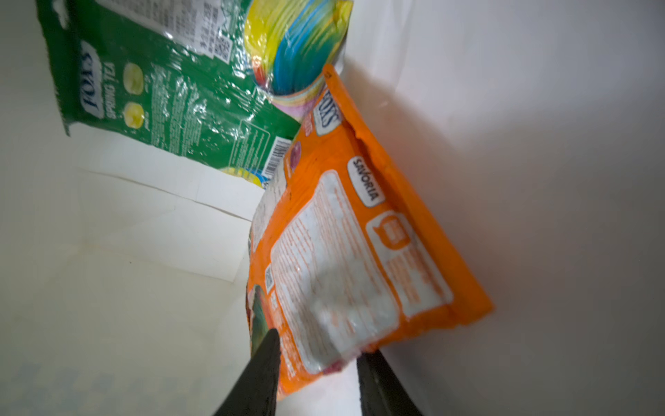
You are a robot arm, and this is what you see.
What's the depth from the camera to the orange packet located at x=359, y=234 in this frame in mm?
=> 82 millimetres from the camera.
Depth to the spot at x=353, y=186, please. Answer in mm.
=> Maybe 87 millimetres.
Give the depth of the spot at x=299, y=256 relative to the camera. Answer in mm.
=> Its depth is about 108 millimetres.
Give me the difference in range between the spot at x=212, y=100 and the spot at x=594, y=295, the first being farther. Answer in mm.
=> Depth difference is 75 millimetres.
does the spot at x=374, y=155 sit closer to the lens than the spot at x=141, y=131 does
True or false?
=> true
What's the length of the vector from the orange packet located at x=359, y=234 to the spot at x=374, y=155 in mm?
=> Roughly 28 millimetres in a straight line.
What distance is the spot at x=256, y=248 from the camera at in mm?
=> Roughly 145 millimetres from the viewpoint.
